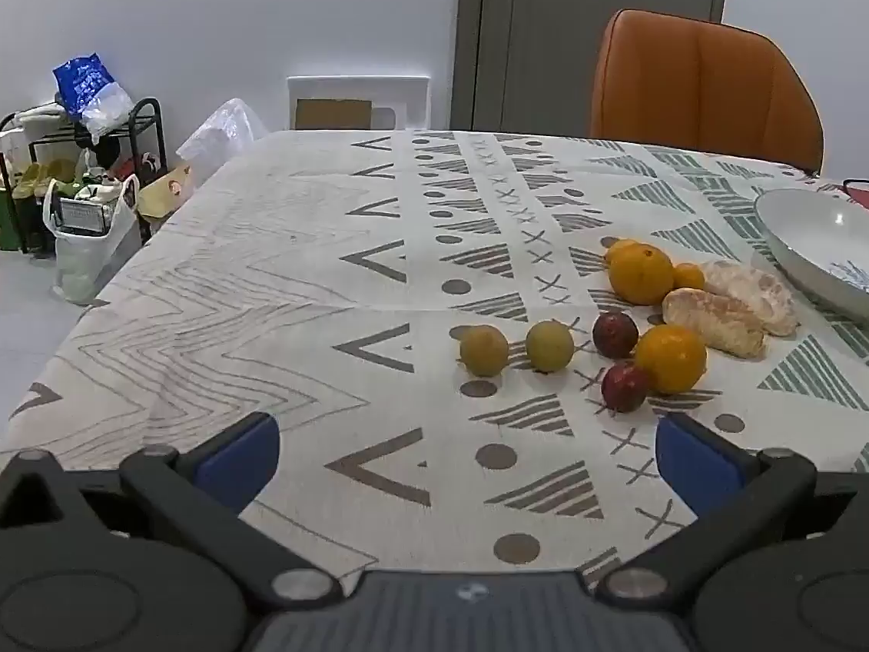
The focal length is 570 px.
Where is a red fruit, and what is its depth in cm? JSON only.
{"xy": [627, 384], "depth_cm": 27.4}
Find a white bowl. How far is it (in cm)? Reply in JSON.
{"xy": [836, 248], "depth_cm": 45.8}
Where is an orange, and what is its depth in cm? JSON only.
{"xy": [669, 352], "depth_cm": 28.0}
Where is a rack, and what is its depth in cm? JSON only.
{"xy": [136, 123], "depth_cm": 159.2}
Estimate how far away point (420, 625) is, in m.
0.052
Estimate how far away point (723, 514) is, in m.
0.072
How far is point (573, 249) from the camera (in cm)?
41.4
